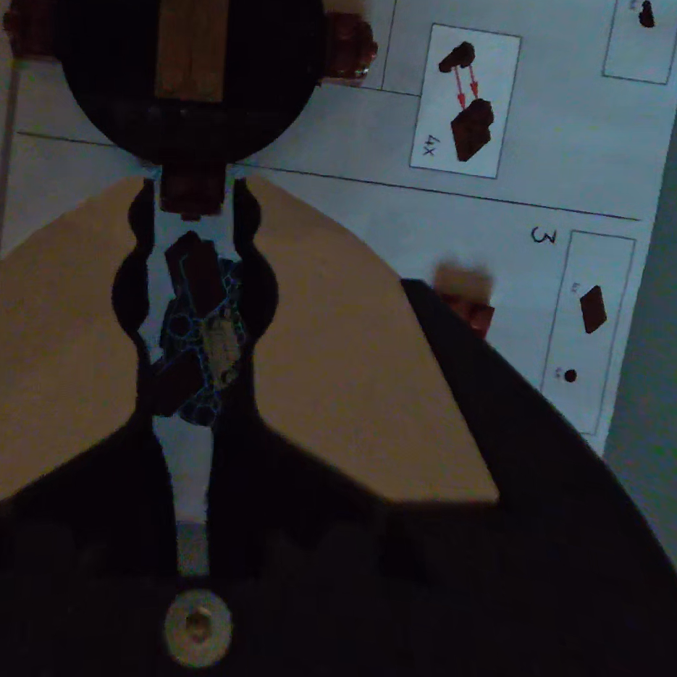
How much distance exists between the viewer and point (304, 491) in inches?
2.91

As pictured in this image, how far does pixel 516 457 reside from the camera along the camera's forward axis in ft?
0.256

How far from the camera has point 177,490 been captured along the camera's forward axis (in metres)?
0.163

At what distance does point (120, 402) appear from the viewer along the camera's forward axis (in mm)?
72

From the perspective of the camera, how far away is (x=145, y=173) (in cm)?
13.7

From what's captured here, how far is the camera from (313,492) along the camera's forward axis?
73mm

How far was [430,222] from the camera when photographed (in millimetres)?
160

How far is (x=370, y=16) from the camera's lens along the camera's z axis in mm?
140
